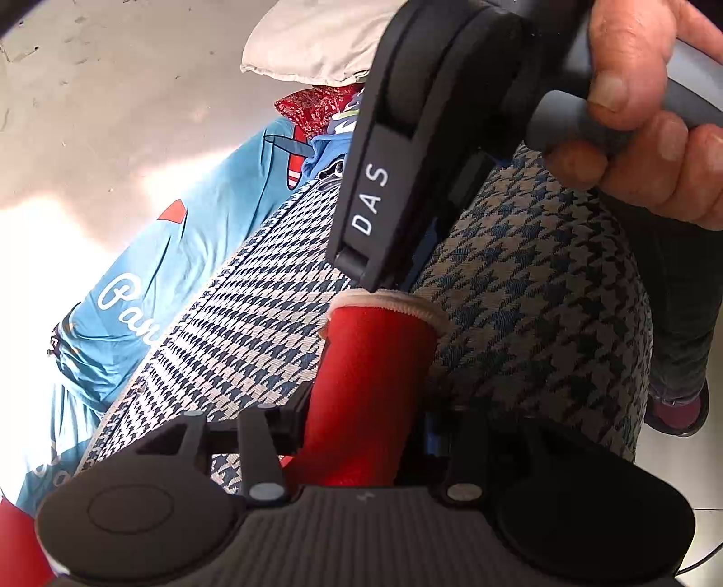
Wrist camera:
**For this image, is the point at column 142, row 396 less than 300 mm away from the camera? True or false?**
false

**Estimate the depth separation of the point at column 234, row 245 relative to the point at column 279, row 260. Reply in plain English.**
Estimated 159 mm.

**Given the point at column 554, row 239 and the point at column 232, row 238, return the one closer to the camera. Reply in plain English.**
The nearer one is the point at column 554, row 239.

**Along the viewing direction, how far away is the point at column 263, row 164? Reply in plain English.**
The depth is 619 mm.

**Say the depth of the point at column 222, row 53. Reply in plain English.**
603 mm or so.

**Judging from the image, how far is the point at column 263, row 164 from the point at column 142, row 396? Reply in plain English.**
It comes to 495 mm.

